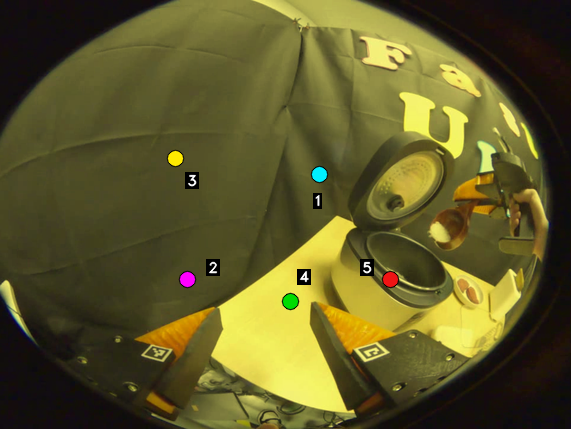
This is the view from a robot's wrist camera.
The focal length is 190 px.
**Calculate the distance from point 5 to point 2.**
~31.2 inches

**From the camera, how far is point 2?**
~28.5 inches

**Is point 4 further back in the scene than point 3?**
No

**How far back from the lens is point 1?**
~35.4 inches

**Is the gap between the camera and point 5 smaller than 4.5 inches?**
No

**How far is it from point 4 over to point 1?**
~27.5 inches

